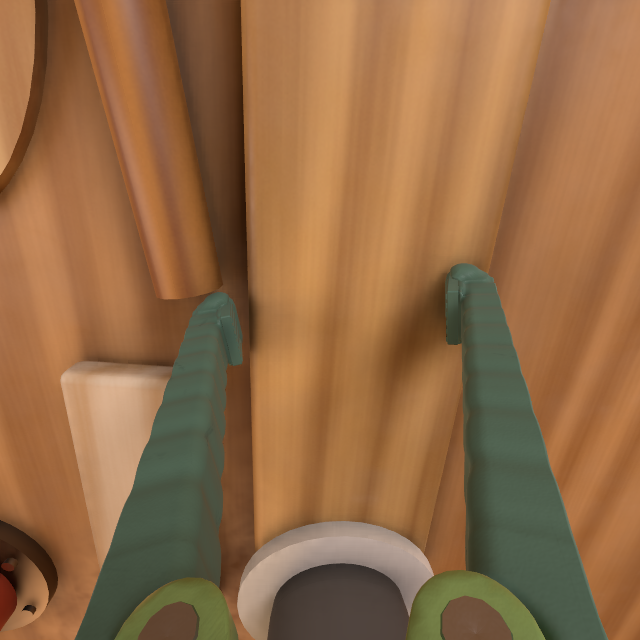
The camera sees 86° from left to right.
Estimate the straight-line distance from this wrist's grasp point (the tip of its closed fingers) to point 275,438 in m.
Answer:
0.116

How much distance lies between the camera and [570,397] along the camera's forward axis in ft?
0.978

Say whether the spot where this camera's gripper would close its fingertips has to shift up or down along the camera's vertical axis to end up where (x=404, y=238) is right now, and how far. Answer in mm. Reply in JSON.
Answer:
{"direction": "up", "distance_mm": 42}

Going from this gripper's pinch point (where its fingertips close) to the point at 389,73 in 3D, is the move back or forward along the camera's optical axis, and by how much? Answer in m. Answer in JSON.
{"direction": "back", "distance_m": 0.052}

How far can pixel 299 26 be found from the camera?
174 mm

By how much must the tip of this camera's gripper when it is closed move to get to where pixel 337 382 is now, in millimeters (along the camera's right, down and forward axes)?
(0, 54, 15)

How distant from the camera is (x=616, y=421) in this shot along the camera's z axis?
0.308 metres

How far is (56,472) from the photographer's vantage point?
1.045 feet

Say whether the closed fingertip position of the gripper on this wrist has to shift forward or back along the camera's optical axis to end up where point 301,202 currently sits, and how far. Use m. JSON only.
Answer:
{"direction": "back", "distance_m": 0.029}

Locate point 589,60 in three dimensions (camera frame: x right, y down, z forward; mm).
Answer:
(165, -159, 210)

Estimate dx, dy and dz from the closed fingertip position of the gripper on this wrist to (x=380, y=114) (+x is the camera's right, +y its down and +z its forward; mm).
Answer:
(20, -104, -45)

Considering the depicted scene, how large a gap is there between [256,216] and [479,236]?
0.137 metres

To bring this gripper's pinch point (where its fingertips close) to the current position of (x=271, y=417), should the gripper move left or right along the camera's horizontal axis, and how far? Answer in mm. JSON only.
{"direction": "left", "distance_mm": 49}

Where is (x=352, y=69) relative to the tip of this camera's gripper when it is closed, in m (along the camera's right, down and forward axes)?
(0.004, -0.123, -0.053)

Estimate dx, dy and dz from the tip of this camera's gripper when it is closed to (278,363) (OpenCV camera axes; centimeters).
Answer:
(-4.2, 4.0, 0.9)

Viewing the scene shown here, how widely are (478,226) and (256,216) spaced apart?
5.33 inches

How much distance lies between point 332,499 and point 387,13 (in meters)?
0.327

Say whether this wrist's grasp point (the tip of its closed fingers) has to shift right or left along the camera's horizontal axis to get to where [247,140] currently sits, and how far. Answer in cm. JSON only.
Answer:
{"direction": "left", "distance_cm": 5.4}

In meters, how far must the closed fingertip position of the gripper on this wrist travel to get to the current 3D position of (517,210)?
0.143

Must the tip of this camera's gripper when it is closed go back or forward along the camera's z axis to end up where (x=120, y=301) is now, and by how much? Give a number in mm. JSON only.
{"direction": "forward", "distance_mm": 27}
